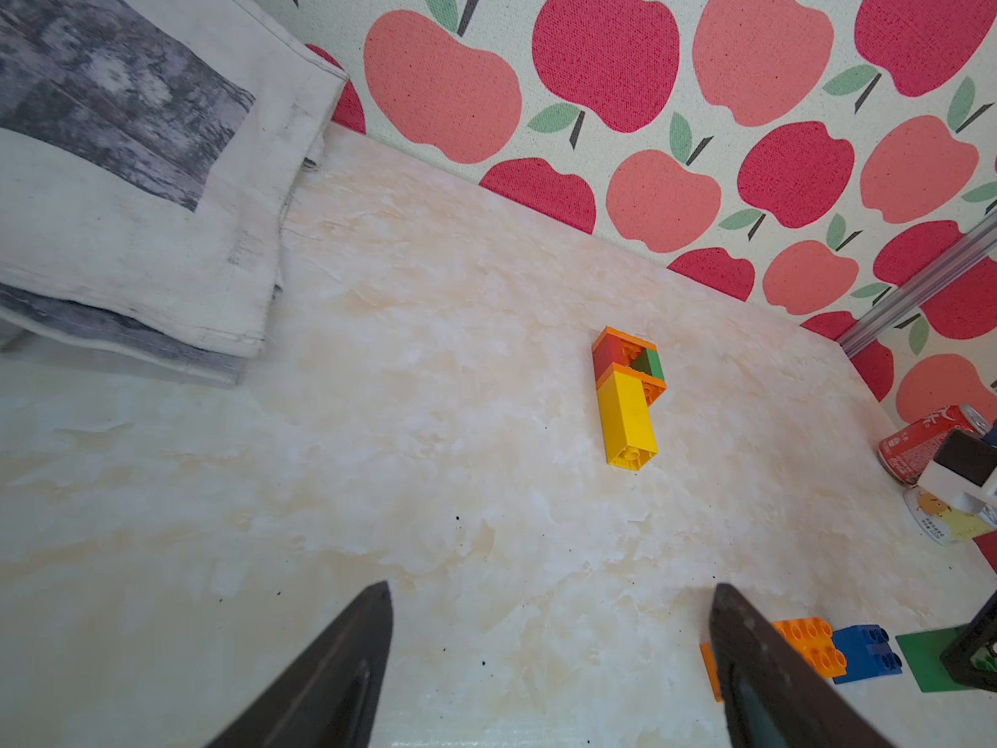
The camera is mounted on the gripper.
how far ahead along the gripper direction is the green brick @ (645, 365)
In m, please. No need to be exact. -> 0.33 meters
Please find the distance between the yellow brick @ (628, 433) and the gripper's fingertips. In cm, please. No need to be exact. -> 27 centimeters
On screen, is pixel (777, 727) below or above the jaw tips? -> Below
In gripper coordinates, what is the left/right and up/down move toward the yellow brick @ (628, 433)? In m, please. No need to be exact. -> 0.07 meters to the right / 0.13 meters down
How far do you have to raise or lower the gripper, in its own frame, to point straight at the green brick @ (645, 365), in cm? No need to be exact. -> 12 centimeters down
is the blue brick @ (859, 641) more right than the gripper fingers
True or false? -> True
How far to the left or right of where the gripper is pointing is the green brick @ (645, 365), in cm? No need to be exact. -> 10 centimeters to the right
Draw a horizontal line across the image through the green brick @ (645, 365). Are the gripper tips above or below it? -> Below
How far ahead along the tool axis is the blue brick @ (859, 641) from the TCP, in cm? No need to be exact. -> 14 centimeters
